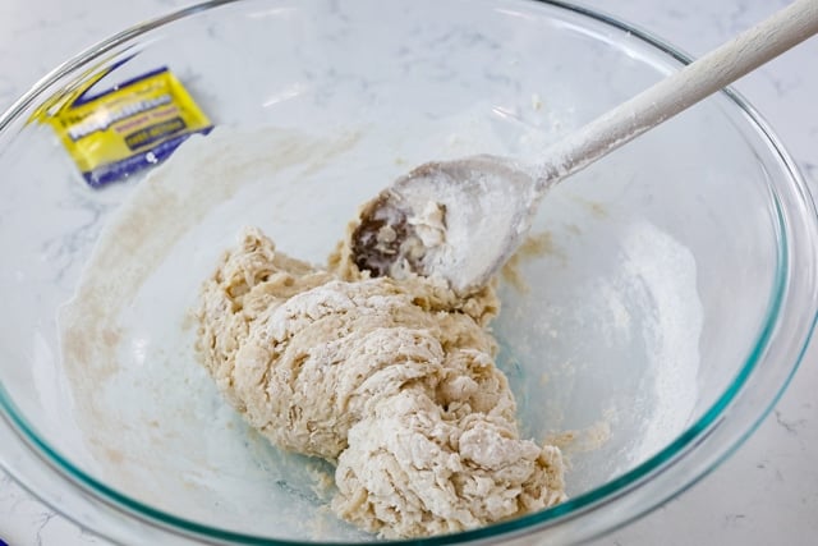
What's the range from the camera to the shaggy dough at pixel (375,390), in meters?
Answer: 0.616 m
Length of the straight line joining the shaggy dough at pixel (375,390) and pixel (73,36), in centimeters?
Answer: 37.5 cm
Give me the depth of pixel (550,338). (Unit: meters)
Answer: 0.702 m
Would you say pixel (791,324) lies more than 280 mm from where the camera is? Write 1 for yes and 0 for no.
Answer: 1
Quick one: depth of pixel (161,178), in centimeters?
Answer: 72.4 cm
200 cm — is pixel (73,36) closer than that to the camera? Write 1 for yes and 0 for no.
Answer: 1
